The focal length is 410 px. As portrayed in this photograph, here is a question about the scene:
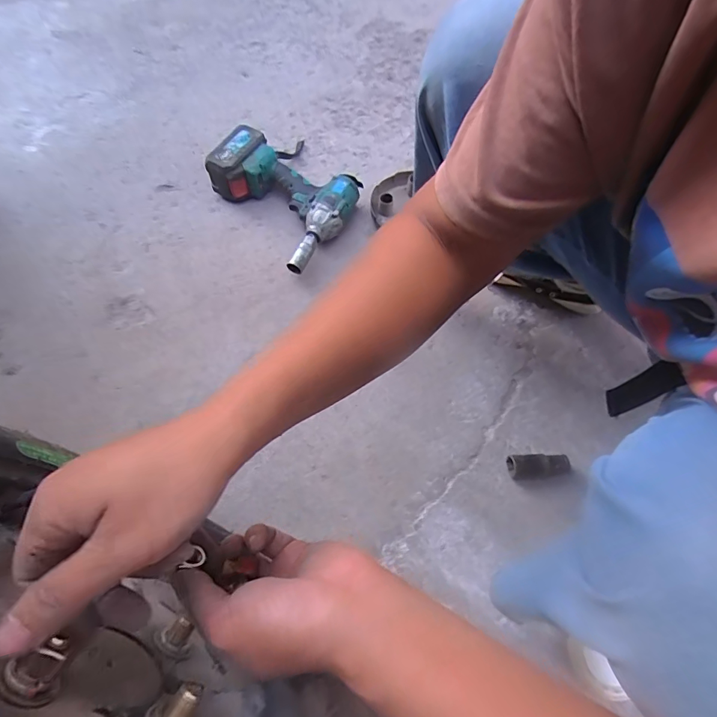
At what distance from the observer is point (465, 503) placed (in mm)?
537

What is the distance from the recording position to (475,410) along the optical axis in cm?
59.1

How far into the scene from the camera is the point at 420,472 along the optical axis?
55.3 centimetres

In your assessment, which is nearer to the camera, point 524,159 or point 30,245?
point 524,159

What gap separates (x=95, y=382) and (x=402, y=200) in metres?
0.587

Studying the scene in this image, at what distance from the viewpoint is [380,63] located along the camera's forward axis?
35.15 inches

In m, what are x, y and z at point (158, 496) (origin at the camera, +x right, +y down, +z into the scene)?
(-0.092, 0.063, 0.187)

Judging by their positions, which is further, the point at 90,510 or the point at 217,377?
the point at 217,377

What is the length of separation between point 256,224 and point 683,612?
0.717 metres

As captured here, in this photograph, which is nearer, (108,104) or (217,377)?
(217,377)

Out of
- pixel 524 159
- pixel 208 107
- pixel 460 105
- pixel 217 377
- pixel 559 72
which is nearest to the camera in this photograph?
pixel 559 72

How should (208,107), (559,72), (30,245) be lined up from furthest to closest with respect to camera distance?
(208,107)
(30,245)
(559,72)

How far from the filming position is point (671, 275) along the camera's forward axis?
8.53 inches

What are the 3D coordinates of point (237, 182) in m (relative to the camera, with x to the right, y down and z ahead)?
(-0.203, -0.296, 0.687)

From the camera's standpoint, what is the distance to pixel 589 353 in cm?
63.0

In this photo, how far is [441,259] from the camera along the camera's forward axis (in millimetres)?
286

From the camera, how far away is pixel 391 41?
0.923 meters

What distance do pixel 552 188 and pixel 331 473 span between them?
427 millimetres

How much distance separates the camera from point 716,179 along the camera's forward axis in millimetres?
183

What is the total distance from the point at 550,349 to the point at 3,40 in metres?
1.273

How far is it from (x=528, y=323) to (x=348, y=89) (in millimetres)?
632

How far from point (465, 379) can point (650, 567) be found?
18.15 inches

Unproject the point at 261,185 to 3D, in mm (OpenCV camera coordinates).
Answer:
(-170, -303, 715)
